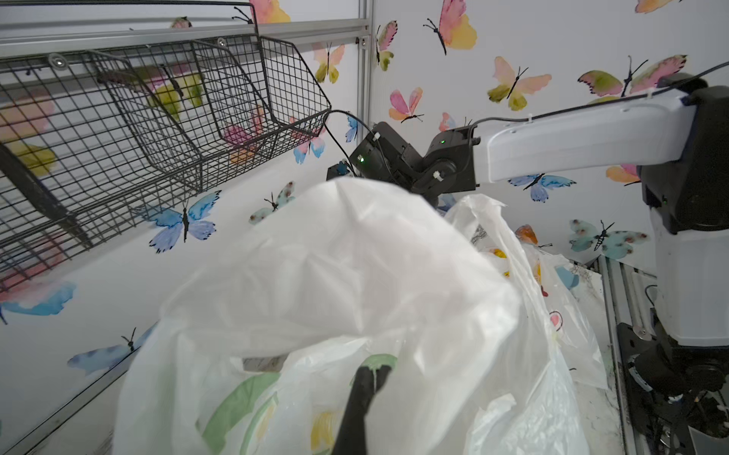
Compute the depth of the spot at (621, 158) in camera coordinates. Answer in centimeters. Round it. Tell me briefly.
The depth of the spot at (621, 158) is 24 cm.
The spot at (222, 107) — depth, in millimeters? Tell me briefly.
The depth of the spot at (222, 107) is 420 mm.
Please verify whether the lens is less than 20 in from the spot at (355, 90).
no
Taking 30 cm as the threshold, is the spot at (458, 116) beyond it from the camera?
yes
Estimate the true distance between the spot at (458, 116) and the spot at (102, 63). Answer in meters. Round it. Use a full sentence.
The vector from the spot at (458, 116) to the spot at (102, 63) has a length of 0.68 m.
